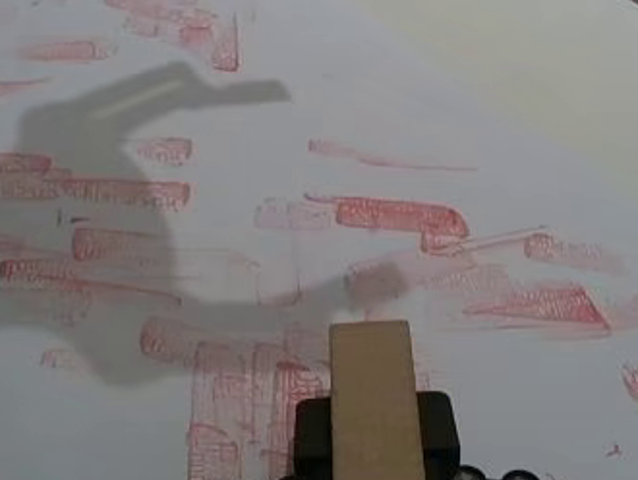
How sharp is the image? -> Somewhat soft and blurry
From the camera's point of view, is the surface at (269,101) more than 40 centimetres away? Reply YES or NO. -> NO
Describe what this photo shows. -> A pale surface is covered with many smeared, stamp-like marks, and a large shadow falls across its left side. At the bottom, a tan wooden-looking block stands upright between dark gripper parts.
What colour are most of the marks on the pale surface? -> Red
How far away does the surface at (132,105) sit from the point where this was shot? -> roughly 22.5 centimetres
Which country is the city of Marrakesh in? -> Marrakesh is in Morocco.
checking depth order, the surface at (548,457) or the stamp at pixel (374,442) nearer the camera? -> the stamp at pixel (374,442)
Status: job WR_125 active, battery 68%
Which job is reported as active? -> WR_125
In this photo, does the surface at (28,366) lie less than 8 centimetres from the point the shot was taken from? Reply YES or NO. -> NO
